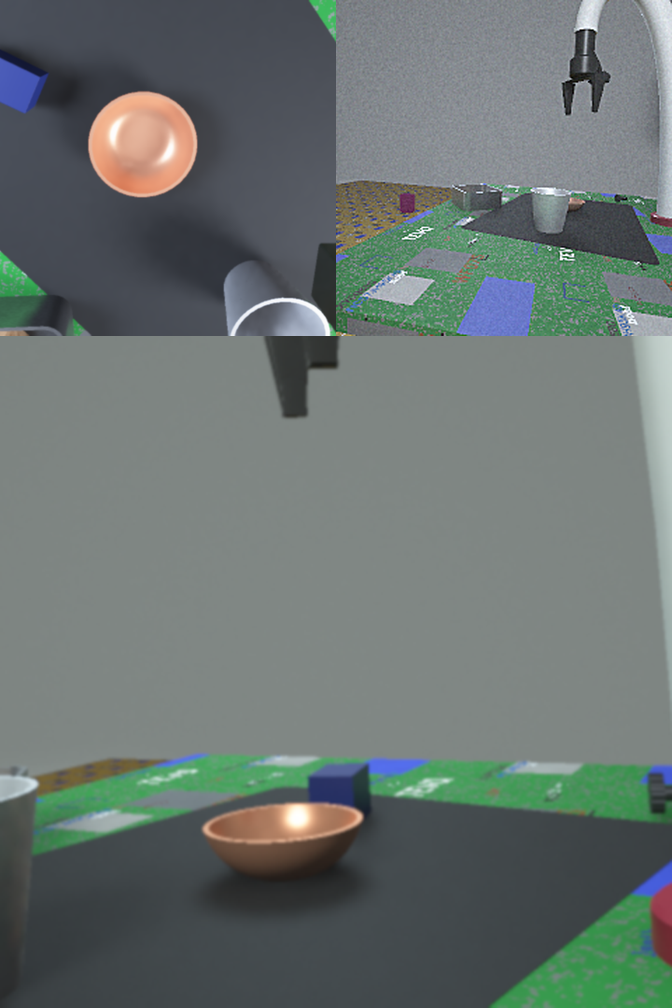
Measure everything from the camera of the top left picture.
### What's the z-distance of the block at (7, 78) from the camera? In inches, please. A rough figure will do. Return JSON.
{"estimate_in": 13}

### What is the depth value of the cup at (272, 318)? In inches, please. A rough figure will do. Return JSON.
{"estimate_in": 18}

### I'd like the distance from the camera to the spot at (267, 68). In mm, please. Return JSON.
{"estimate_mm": 386}

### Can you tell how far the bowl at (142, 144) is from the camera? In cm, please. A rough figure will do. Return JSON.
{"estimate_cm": 39}

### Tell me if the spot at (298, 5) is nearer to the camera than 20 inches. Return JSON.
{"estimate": true}

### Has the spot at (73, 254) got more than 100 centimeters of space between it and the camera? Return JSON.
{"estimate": false}

